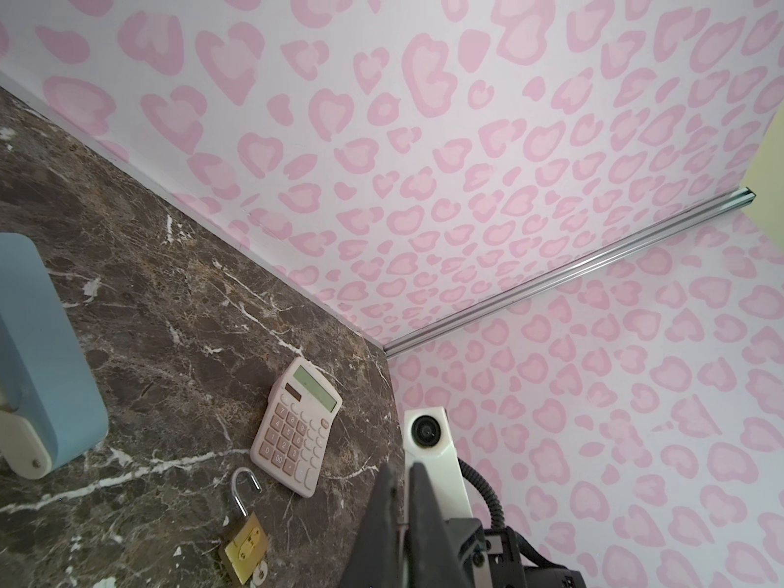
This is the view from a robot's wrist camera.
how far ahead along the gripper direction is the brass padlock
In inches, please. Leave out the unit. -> 5.0
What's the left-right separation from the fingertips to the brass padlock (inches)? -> left by 6.0
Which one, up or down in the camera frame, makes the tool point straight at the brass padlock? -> down
